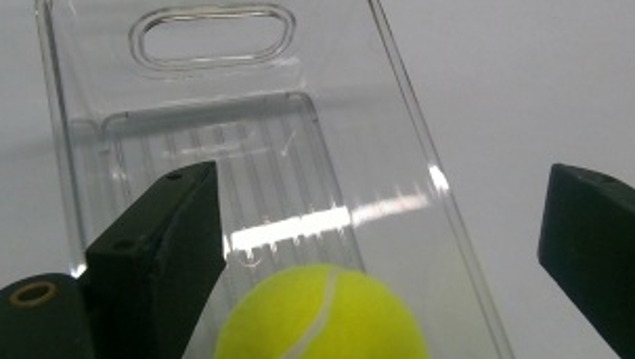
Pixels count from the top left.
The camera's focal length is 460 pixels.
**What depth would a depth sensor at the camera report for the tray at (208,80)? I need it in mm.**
about 208 millimetres

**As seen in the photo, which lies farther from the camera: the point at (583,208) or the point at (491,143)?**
the point at (491,143)

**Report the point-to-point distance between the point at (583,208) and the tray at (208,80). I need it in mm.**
about 166 millimetres

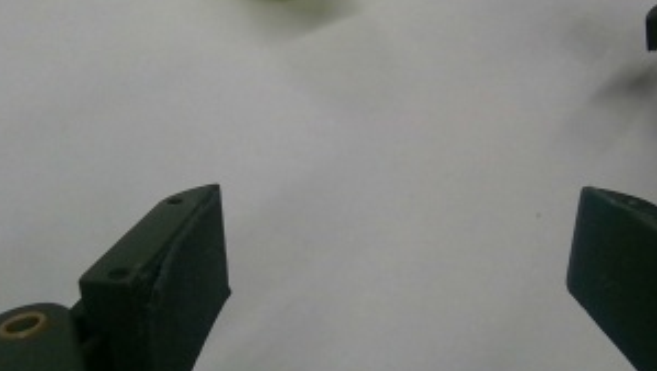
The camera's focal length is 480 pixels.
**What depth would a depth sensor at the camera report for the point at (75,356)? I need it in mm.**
about 59 millimetres

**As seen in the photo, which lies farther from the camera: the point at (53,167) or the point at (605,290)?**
the point at (53,167)

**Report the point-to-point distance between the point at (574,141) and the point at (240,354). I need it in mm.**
about 215 millimetres

